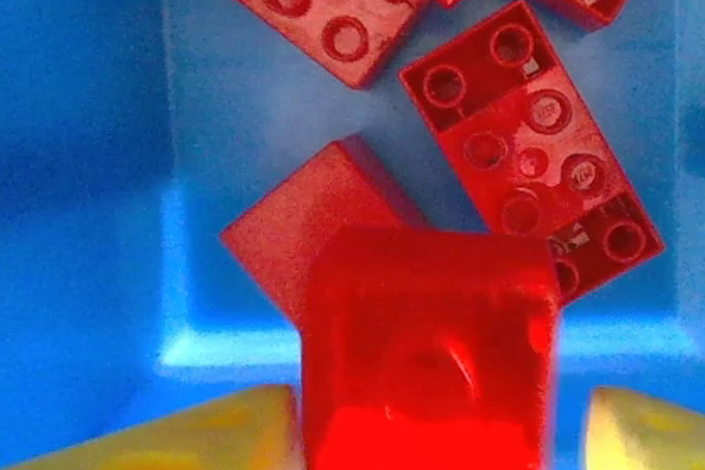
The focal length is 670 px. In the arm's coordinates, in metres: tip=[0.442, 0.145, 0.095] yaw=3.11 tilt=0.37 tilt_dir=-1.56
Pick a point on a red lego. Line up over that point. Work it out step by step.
Red lego: at (428, 325)
Spot straight below the gripper: (444, 418)
Error right in the picture ≈ -0.003 m
Error up in the picture ≈ 0.018 m
Picture right, in the arm's axes = (cos(yaw), sin(yaw)) = (cos(3.11), sin(3.11)) = (-1.000, 0.032)
Picture up, in the arm's axes = (-sin(yaw), cos(yaw)) = (-0.032, -1.000)
Move = error right · picture right + error up · picture up = -0.003 · (-1.000, 0.032) + 0.018 · (-0.032, -1.000) = (0.002, -0.018) m
Goal = tip + move = (0.442, 0.145) + (0.002, -0.018) = (0.444, 0.127) m
Length of the move = √(0.002² + (-0.018)²) = 0.018 m
Lined up before moving (within 0.02 m)? 0.018 < 0.02, so yes
